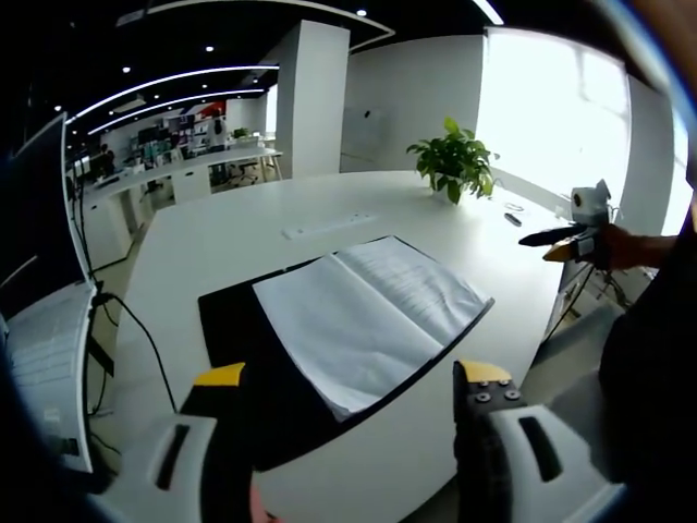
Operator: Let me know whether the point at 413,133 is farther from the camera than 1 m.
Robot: Yep.
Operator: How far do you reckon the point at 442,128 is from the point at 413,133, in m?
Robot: Approx. 0.43 m.
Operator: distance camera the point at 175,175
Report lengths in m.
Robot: Approx. 1.59 m.
